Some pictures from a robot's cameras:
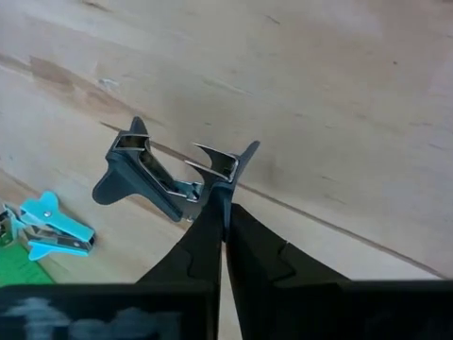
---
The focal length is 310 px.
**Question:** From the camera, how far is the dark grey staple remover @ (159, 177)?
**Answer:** The dark grey staple remover @ (159, 177) sits about 10.9 cm away.

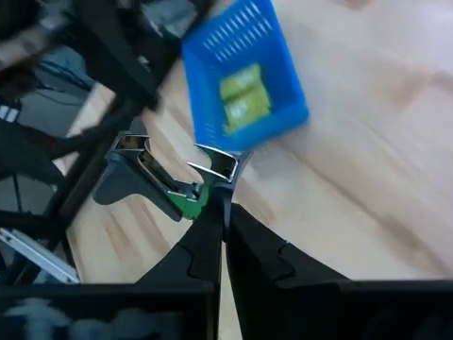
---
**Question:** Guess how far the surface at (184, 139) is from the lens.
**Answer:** I'd estimate 41.2 cm.

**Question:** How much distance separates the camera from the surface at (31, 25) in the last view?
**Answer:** 14.9 cm, roughly.

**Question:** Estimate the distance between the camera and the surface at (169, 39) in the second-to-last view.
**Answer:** Looks like 11.6 cm.

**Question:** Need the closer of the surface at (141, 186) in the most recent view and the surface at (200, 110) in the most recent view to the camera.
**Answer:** That's the surface at (141, 186) in the most recent view.

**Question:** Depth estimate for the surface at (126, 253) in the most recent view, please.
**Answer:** Approximately 42.6 cm.

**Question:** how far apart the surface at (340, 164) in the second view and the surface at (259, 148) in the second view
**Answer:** About 8.6 cm, straight-line.

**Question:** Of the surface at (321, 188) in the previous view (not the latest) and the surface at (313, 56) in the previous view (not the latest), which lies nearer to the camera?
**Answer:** That's the surface at (313, 56) in the previous view (not the latest).

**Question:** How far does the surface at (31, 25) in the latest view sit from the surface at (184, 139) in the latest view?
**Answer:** Close to 26.8 cm.

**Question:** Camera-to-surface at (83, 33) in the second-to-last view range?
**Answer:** It's about 13.3 cm away.

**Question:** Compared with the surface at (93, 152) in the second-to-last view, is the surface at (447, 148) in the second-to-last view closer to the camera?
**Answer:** yes

